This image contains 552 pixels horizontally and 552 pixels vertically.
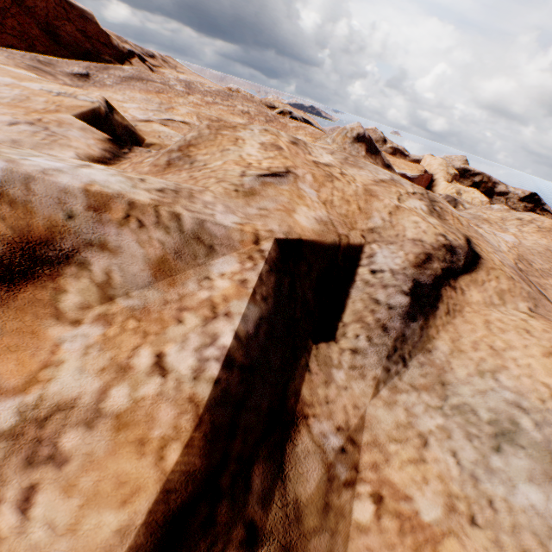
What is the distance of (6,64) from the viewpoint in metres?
11.2

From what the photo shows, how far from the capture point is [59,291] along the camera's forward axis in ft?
9.41

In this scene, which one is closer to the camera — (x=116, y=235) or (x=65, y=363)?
(x=65, y=363)

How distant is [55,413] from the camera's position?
2229 mm

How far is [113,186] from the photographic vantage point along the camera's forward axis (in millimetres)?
3557

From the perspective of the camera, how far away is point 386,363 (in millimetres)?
4273

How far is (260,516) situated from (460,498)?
8.53 ft

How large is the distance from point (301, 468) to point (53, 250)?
353 cm

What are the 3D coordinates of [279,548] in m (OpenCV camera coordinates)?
(0.03, 2.35, 2.37)

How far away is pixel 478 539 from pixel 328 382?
222cm

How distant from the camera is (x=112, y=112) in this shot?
31.9ft

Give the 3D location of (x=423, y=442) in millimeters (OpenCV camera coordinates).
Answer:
(2012, 2271, 3775)

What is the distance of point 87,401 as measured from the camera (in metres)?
2.29

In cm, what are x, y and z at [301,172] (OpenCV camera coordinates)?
(55, -225, 598)

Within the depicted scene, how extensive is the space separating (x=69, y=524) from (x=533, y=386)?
18.2 feet

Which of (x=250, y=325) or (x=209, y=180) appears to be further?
(x=209, y=180)

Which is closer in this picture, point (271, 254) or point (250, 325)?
point (250, 325)

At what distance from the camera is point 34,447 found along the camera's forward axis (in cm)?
207

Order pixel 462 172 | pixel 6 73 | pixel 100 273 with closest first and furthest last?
1. pixel 100 273
2. pixel 6 73
3. pixel 462 172

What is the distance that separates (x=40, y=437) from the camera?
211 centimetres

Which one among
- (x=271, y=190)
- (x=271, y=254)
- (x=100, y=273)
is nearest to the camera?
(x=100, y=273)

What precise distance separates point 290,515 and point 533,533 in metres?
2.76

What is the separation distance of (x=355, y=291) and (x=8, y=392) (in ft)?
15.1
